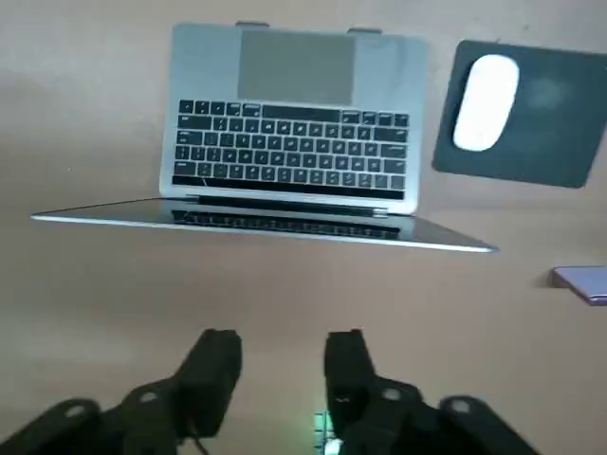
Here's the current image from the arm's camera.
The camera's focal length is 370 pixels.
From this photo, how wide is the white mouse @ (485, 88)? No need to be exact.
Answer:
0.06 meters
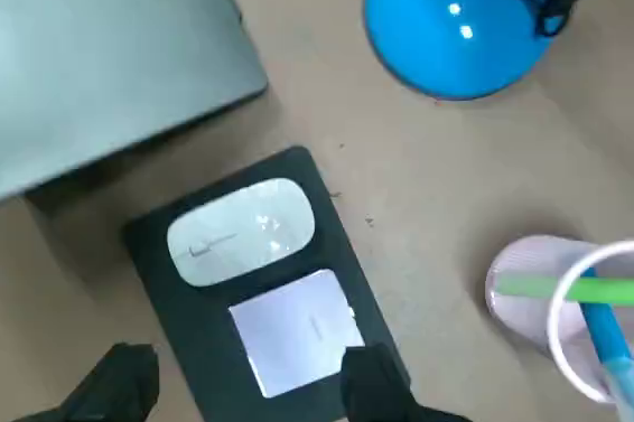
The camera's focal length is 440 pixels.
From this photo, how wide is the phone @ (295, 329)? No need to be exact.
Answer:
0.09 meters
